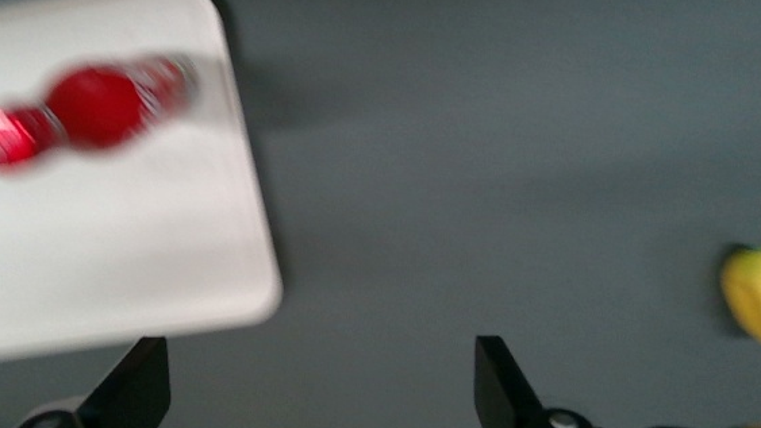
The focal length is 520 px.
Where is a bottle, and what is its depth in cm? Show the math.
Position in the image: (100, 103)
Edges: (73, 68), (89, 150)
Size in pixels = √((89 - 73)² + (150 - 68)²) = 84 px
Real size ≈ 3.9 cm
Depth = focal length × real size / size in pixels = 520 × 3.9 / 84 = 24.1 cm
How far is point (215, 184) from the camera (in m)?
0.387
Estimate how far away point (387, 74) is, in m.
0.368
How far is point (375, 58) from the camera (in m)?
0.365
